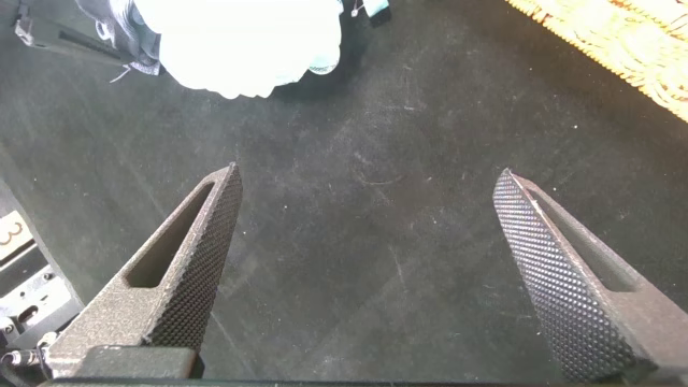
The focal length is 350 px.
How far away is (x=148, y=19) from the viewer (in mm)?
232

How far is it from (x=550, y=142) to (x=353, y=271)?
159 millimetres

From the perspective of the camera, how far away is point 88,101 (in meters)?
0.365

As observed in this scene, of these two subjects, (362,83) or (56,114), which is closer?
(362,83)

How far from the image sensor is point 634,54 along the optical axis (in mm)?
184

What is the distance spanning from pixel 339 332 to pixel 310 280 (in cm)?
4.5

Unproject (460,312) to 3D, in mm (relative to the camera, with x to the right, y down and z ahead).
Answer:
(81, 78, 235)

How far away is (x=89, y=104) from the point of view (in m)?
0.365

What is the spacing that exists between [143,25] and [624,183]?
36.5 cm

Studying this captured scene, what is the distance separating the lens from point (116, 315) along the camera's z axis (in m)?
0.076

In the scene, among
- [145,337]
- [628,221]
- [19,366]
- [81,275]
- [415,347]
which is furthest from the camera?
[19,366]

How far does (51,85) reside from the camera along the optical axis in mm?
386

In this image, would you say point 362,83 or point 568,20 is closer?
point 568,20

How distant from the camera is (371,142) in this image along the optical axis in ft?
0.855

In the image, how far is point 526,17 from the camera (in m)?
0.226

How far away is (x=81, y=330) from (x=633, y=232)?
0.262 metres

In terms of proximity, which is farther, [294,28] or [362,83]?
[362,83]

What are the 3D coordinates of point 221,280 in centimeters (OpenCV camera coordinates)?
(-10.4, 7.2, 30.4)

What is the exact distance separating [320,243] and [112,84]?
27.9 cm

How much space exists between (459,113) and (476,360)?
0.547 feet

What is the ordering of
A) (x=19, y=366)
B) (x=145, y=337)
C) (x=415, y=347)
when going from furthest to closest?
(x=19, y=366) → (x=415, y=347) → (x=145, y=337)

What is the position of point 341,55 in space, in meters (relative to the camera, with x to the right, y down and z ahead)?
(0.000, -0.110, 0.270)

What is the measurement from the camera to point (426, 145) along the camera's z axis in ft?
0.809
